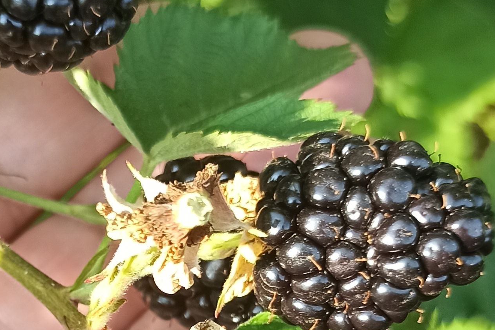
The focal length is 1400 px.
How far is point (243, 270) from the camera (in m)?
0.144
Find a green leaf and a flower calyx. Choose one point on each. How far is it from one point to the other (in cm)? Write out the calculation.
Green leaf: pixel (216, 82), depth ≈ 15.2 cm
Flower calyx: pixel (176, 234), depth ≈ 13.5 cm
Offset in the image plane ≈ 1.9 cm
Depth offset = 15.2 - 13.5 = 1.7 cm
Total distance = √(offset in the image plane² + depth offset²) = √(1.9² + 1.7²) = 2.5 cm
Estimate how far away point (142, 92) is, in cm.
15.4
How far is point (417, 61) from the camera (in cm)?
23.9
